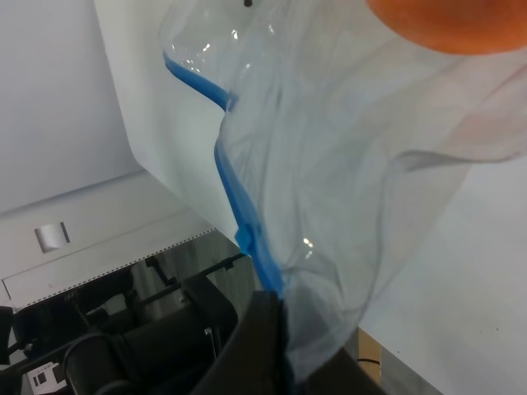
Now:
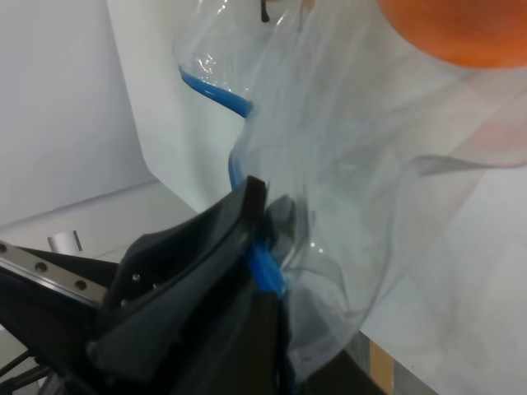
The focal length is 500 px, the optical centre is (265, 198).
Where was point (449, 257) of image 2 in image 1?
[434, 245]
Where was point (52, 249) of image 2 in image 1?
[39, 242]
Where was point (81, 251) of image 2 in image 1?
[68, 242]
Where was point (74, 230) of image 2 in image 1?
[61, 222]
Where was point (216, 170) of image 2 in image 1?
[204, 161]
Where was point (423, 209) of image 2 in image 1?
[408, 198]
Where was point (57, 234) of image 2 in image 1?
[44, 225]
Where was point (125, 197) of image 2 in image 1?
[112, 188]
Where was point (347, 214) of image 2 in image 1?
[333, 203]
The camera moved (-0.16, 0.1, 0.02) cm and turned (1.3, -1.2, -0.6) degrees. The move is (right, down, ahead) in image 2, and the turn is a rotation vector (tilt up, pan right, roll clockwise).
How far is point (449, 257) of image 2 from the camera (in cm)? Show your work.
Same point in image 1: (434, 245)
Lens distortion: small
Corrected for the turn = (434, 245) rotated by (-1.3, 1.2, 0.6) degrees = (446, 259)
Parallax in x = 446 − 449 = -3 px, too small to triangulate
Depth by eye ≈ 30.3 cm
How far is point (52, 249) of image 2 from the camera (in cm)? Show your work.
Same point in image 1: (39, 242)
Lens distortion: small
Corrected for the turn = (39, 242) rotated by (-1.3, 1.2, 0.6) degrees = (51, 251)
Parallax in y = 251 − 249 = 2 px, too small to triangulate
Depth by eye ≈ 130.0 cm
